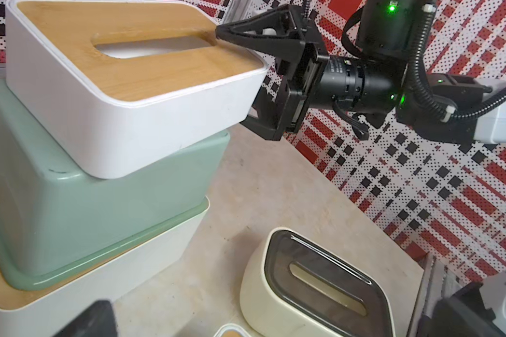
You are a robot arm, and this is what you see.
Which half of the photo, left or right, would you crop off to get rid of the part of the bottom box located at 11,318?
left

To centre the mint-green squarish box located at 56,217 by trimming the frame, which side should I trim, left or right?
right

